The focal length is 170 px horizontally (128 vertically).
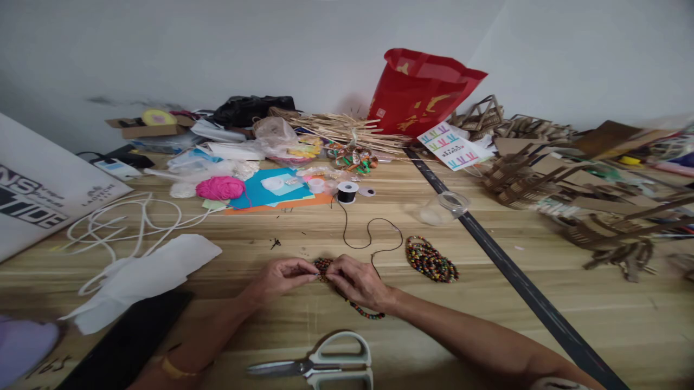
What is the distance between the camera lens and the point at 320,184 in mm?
523

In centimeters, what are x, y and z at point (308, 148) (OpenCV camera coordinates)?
(-12.1, -25.5, 65.1)

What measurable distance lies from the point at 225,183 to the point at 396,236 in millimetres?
491

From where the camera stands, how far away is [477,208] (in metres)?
0.547

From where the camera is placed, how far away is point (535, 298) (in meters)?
0.337

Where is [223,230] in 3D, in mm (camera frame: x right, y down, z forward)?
(-278, 101, 402)

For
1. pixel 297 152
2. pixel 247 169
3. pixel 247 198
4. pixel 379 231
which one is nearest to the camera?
pixel 379 231

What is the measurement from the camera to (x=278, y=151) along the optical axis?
1.952ft

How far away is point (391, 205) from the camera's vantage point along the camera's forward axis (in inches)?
20.27

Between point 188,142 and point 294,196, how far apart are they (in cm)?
50.2

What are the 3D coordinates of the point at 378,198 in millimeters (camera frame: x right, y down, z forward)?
(122, 0, 539)

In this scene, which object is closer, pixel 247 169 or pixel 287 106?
pixel 247 169

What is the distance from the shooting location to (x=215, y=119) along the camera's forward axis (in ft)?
2.162

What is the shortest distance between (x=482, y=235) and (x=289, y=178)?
0.610 metres

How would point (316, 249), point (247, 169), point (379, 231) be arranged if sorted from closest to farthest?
point (316, 249), point (379, 231), point (247, 169)

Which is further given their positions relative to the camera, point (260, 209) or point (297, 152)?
point (297, 152)

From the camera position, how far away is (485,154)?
2.563 ft

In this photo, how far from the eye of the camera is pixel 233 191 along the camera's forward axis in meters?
0.465

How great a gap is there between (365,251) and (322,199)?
0.752 ft

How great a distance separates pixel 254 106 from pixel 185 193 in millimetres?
494

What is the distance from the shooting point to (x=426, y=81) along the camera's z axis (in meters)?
0.526

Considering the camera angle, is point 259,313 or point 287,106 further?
point 287,106

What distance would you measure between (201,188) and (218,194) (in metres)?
0.050
